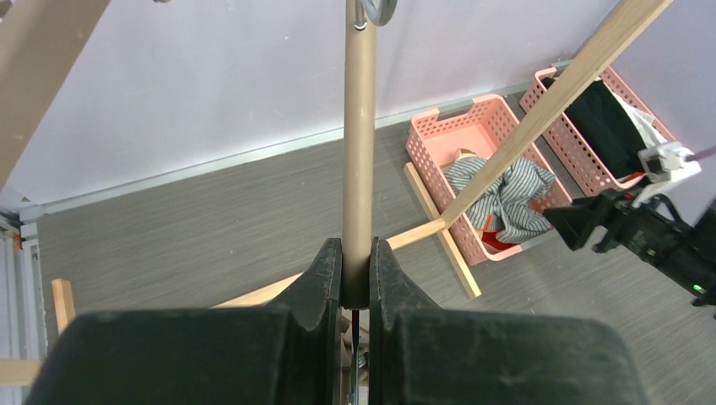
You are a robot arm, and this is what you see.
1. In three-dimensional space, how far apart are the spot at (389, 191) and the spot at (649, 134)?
574 mm
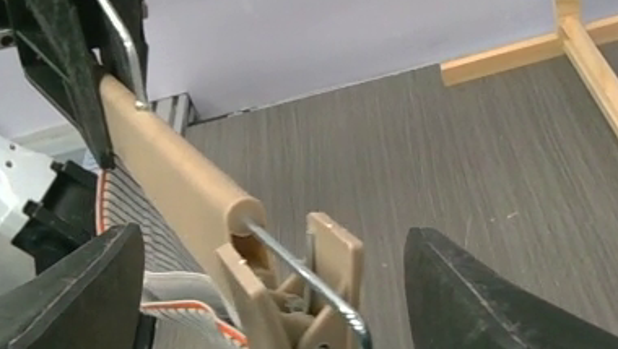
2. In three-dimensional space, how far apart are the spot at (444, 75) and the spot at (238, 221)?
637 mm
